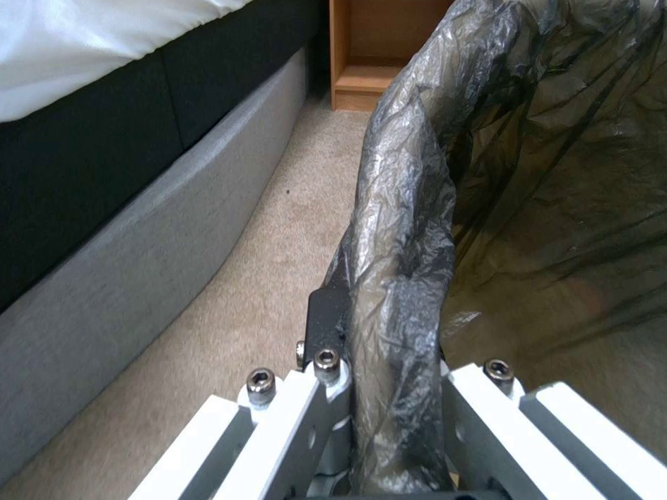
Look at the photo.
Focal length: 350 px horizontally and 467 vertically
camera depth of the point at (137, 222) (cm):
49.7
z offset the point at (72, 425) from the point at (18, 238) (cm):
13.3
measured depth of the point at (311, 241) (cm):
74.4
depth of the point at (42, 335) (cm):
42.0
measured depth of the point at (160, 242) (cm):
54.4
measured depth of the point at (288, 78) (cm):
97.2
